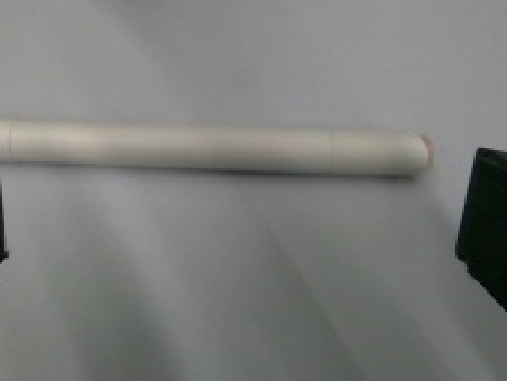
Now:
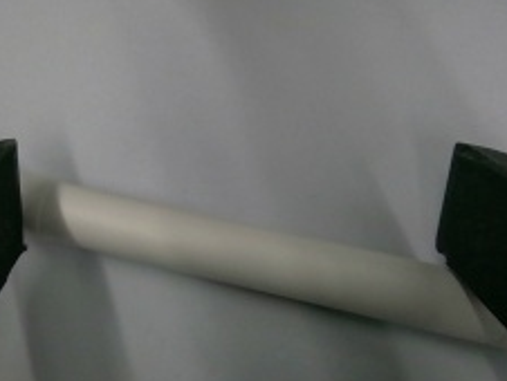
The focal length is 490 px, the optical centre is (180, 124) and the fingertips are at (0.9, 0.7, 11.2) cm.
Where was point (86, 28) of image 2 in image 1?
[26, 31]
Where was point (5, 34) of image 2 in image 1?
out of view
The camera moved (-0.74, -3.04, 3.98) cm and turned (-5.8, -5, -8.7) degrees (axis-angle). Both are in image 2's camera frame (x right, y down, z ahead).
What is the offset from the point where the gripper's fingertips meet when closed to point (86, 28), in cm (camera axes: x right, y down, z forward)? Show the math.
In image 1: (26, 31)
Lens distortion: small
Corrected for the turn = (26, 31) rotated by (5.8, 5, 8.7) degrees = (88, -38)
Parallax in y = -38 - 28 = -66 px
Pixels from centre = -38 - 124 = -162 px
Depth = (focal length * move down - pixels from centre * move ahead) / parallax = (490 * (-3.04) - (-162) * 3.98) / (-66) = (-1489.6 - (-644.76)) / (-66) = -844.84 / (-66) = 12.8 cm
Right of the camera = (x - centre x) * depth / focal length = (86 - 180) * 12.8 / 490 = -2.5 cm
Down from the camera = (y - centre y) * depth / focal length = (28 - 124) * 12.8 / 490 = -2.5 cm
From the fingertips = (right, down, depth) - fingertips = (-2.5, -2.5, 12.8) - (0.9, 0.7, 11.2) = (-3.4, -3.2, 1.6) cm
Between the fingers? no
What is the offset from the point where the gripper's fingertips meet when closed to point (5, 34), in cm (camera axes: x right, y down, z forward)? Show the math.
In image 1: out of view, so can't triangulate
Depth ~ 12.7 cm
Right of the camera = (x - centre x) * depth / focal length = (5 - 180) * 12.7 / 490 = -4.5 cm
Down from the camera = (y - centre y) * depth / focal length = (34 - 124) * 12.7 / 490 = -2.3 cm
From the fingertips = (right, down, depth) - fingertips = (-4.5, -2.3, 12.7) - (0.9, 0.7, 11.2) = (-5.4, -3.0, 1.5) cm
Between the fingers? no
